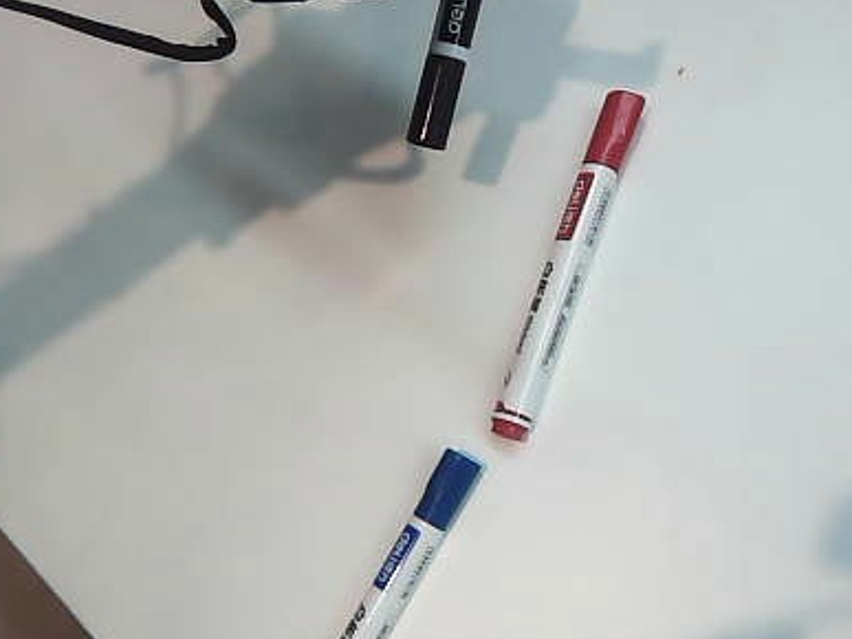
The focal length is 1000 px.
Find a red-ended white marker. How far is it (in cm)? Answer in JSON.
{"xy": [586, 206], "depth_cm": 39.6}
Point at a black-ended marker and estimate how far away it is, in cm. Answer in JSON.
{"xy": [461, 5], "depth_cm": 35.7}
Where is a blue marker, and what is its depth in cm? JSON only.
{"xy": [454, 474], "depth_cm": 39.9}
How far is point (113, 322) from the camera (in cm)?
48.3
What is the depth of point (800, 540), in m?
0.365
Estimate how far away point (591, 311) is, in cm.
40.4
